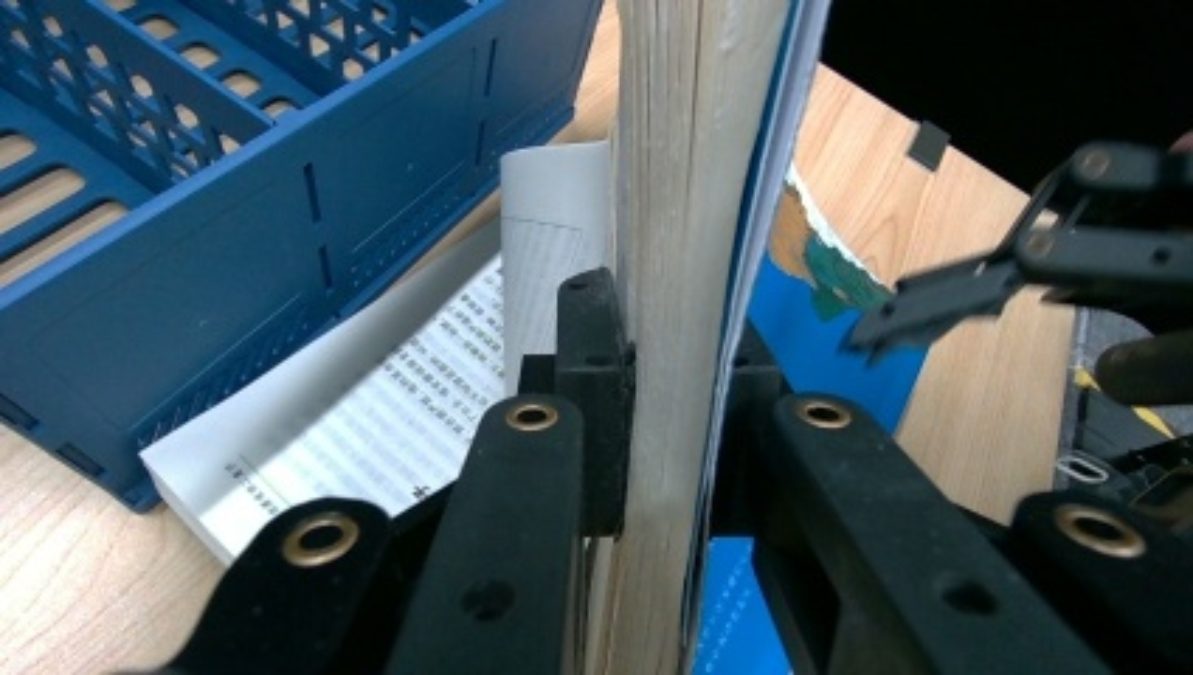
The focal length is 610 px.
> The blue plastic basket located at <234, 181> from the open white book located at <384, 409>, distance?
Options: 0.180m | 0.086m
0.086m
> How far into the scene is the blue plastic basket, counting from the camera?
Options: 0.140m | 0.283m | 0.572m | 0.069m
0.140m
